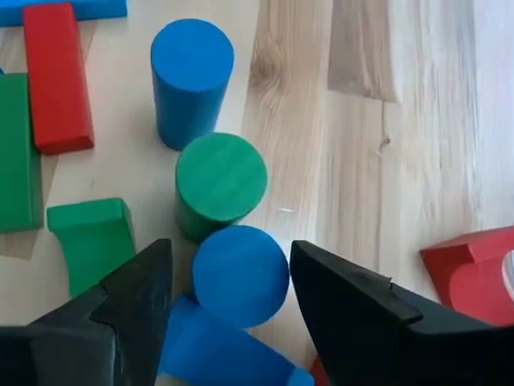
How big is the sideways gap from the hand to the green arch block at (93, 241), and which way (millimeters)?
59 to the left

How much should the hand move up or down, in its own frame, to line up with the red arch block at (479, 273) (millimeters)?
32 down

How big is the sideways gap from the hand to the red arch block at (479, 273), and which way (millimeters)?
111 to the right

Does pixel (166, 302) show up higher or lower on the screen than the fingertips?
Lower

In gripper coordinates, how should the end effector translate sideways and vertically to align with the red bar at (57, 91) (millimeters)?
82 to the left; 44 up

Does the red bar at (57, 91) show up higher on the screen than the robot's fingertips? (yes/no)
Yes

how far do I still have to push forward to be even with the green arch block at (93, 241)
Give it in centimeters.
3.2

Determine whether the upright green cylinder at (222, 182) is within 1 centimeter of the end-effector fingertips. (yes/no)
No

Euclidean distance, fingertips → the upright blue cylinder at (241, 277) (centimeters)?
0.9

